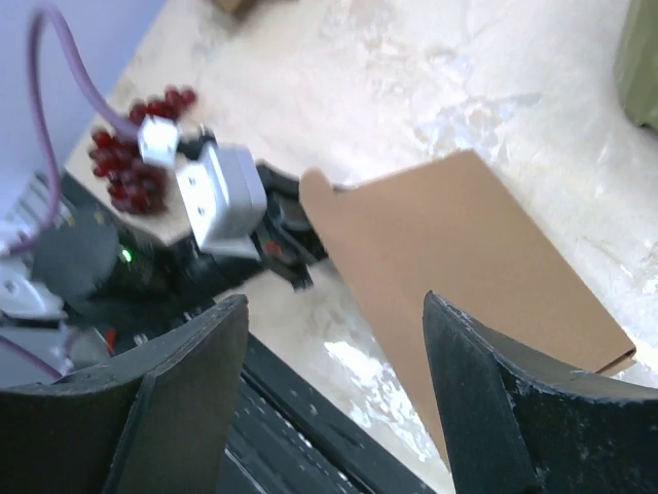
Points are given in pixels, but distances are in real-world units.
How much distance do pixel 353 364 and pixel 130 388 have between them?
0.32 meters

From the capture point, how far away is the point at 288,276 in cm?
31.6

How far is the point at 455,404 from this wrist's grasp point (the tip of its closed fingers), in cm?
5.9

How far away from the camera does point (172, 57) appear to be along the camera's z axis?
1.911 ft

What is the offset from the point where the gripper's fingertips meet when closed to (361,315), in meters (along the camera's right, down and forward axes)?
(0.024, 0.040, 0.231)

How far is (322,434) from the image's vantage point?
0.37 m

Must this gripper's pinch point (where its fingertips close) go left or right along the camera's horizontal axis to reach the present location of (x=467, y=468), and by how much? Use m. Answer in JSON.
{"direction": "right", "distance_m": 0.033}

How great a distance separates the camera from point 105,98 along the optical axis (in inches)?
25.05

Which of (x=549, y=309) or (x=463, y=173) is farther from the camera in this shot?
(x=463, y=173)

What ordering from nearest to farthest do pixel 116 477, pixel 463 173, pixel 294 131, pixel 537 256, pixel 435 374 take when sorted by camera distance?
pixel 116 477, pixel 435 374, pixel 537 256, pixel 463 173, pixel 294 131

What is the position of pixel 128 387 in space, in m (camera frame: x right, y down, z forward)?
(-0.034, 0.022, 0.065)

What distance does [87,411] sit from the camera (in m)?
0.05

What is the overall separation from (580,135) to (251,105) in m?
0.36

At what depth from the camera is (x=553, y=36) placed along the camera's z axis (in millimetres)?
369

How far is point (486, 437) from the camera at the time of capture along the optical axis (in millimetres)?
84

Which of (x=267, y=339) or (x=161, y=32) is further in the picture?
(x=161, y=32)

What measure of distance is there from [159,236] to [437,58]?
0.38 meters

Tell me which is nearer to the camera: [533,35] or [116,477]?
[116,477]

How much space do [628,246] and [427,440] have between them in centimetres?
22.1

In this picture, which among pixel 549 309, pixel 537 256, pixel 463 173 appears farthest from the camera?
pixel 463 173

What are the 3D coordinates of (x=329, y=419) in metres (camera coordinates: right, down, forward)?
(-0.007, 0.152, 0.370)

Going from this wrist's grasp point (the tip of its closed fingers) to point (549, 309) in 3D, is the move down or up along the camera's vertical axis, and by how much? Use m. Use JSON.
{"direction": "down", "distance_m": 0.022}

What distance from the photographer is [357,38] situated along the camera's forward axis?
457 millimetres

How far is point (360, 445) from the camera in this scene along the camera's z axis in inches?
13.90

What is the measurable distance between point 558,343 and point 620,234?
4.34 inches

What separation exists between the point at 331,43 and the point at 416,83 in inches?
4.99

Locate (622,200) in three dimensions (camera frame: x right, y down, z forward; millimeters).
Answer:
(226, -42, 317)
